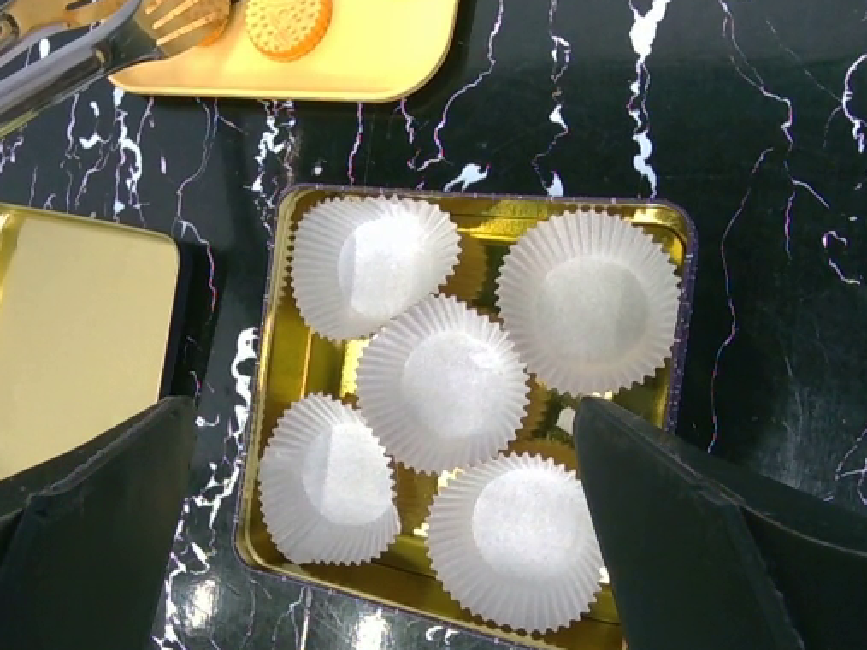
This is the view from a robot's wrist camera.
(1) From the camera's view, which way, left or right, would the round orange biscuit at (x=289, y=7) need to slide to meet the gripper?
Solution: Right.
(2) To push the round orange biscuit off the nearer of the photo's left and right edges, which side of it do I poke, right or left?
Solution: Right.
